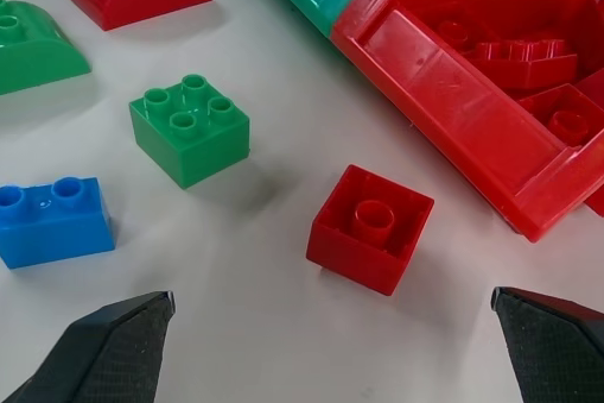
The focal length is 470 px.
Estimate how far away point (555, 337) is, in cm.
8.0
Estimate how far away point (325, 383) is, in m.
0.139
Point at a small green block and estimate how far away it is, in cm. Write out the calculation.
Location: (190, 127)
Edge pixels: (145, 150), (234, 105)
Span in the image = √((234 - 145)² + (150 - 105)²) = 100 px
True span ≈ 3.8 cm
Depth = focal length × true span / span in the image = 470 × 3.8 / 100 = 17.9 cm
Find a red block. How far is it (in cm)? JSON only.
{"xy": [115, 5], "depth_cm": 22.1}
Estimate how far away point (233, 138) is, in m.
0.178
